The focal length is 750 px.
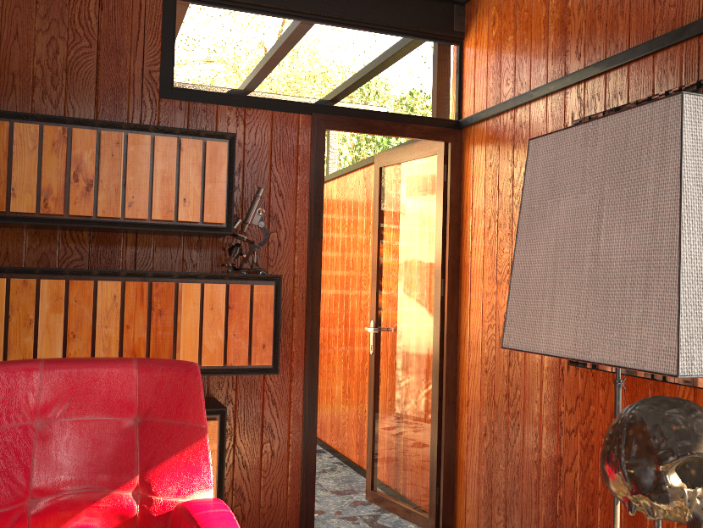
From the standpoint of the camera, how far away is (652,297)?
0.73m

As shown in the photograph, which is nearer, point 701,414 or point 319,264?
point 701,414

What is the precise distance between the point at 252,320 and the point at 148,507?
1061 mm

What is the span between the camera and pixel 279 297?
2.96 m

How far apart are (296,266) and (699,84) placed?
1.79 meters

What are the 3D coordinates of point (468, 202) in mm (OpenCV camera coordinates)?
(548, -285, 3487)

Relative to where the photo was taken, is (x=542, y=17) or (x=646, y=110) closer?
(x=646, y=110)

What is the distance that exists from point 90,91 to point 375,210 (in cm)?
167

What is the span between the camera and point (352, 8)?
340 centimetres

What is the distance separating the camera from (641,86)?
94.5 inches

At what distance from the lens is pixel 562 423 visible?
8.99ft

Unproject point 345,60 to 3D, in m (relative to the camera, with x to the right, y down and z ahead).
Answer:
(-0.03, -0.92, 3.41)

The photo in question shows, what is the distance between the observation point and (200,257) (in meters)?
3.16

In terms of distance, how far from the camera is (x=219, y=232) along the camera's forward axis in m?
2.89

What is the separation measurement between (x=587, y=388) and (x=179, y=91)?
2001 mm

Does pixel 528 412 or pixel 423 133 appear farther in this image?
pixel 423 133

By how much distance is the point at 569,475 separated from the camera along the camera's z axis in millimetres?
2691

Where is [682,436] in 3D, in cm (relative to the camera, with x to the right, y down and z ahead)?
(38, 20, 84)

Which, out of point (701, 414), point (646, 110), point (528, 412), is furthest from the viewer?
point (528, 412)

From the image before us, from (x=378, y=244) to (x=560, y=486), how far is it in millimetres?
1774

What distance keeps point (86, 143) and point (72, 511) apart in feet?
4.36

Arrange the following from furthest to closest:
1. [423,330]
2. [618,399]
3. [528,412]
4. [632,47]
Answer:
[423,330]
[528,412]
[632,47]
[618,399]

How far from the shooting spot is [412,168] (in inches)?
152
